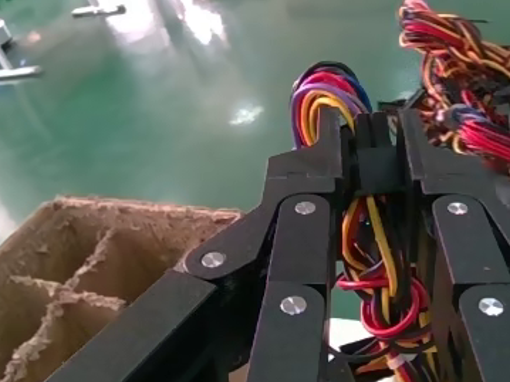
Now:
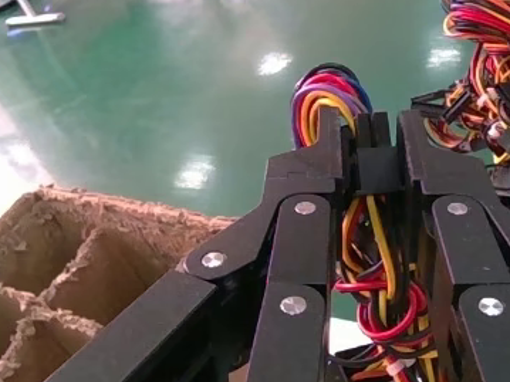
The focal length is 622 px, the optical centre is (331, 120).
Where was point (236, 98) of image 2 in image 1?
[214, 143]
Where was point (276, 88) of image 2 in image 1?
[250, 131]
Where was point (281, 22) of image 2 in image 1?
[253, 69]
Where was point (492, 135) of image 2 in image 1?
[439, 120]
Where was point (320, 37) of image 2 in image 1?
[294, 83]
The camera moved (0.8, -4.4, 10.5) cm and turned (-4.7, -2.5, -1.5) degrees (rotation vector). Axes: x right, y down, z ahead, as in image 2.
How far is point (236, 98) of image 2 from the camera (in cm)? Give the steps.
Match in image 1: (214, 143)
Lens distortion: small
Without the rotation = (214, 143) rotated by (4.7, 2.5, 1.5) degrees = (242, 89)
Disparity in y = 89 − 98 = -9 px, too small to triangulate
Depth ≈ 267.7 cm
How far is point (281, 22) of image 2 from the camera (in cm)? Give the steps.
Match in image 1: (253, 69)
Lens distortion: small
Without the rotation = (253, 69) rotated by (4.7, 2.5, 1.5) degrees = (282, 16)
Disparity in y = 16 − 22 = -6 px, too small to triangulate
Depth ≈ 314.8 cm
